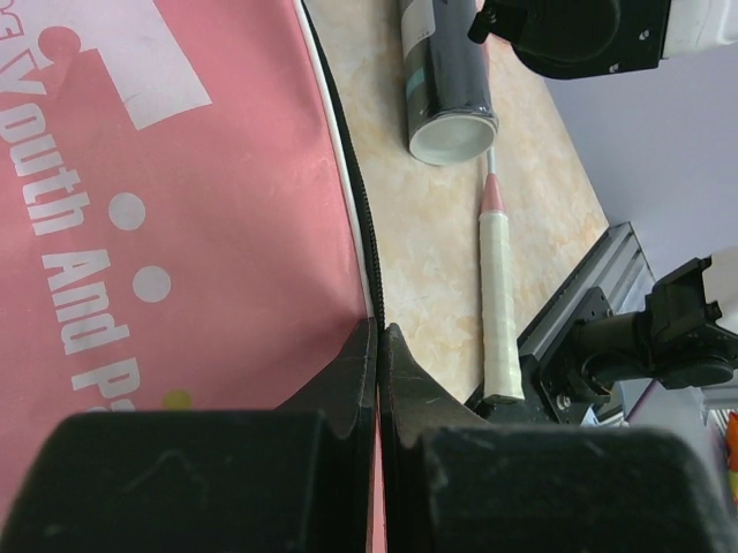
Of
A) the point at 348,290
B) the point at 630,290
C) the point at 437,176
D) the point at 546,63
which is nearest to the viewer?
the point at 348,290

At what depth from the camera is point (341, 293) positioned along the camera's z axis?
14.6 cm

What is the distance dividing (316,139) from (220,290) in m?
0.06

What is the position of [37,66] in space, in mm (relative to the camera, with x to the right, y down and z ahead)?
(-123, -77, 163)

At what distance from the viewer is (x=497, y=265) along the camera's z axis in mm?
371

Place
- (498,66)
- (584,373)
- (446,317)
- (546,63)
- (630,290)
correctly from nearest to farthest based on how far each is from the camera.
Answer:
1. (546,63)
2. (446,317)
3. (584,373)
4. (498,66)
5. (630,290)

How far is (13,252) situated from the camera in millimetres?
158

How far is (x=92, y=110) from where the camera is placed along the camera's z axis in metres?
0.16

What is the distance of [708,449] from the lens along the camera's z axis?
2.068 feet

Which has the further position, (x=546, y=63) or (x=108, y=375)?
(x=546, y=63)

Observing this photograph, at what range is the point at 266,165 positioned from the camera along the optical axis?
153 mm

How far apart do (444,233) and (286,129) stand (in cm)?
23.1

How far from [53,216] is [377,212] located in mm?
202

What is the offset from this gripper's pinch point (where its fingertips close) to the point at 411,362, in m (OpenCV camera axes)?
(0.008, 0.001, -0.042)

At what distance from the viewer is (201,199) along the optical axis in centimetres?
15.6

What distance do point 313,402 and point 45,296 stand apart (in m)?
0.13

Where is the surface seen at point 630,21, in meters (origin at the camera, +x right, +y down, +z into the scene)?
(0.107, -0.108, 0.187)

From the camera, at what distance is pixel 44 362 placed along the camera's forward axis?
15.4 cm

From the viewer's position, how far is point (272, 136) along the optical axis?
0.506ft

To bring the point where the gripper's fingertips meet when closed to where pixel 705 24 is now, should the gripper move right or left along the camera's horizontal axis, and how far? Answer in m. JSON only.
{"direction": "right", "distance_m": 0.135}

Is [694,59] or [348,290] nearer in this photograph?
[348,290]

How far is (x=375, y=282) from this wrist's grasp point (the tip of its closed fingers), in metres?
0.02

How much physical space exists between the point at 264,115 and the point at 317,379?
0.10 metres

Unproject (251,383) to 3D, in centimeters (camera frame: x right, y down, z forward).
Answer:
(-4.1, 3.6, 15.1)

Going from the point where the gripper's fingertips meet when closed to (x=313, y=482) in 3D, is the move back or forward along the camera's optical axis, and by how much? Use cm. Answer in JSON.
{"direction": "back", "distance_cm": 11.5}

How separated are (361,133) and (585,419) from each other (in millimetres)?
332

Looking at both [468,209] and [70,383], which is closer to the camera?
[70,383]
